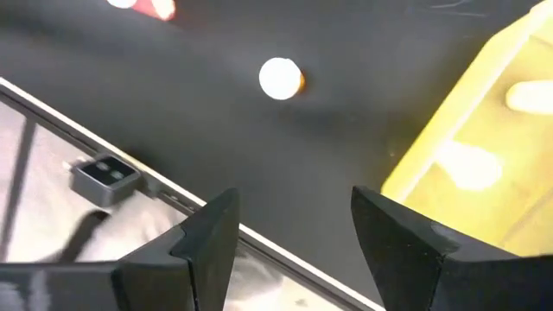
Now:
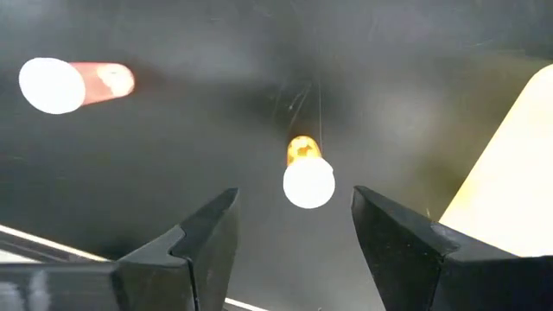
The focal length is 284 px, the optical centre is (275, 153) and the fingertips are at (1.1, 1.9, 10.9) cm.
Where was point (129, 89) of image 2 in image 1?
[169, 14]
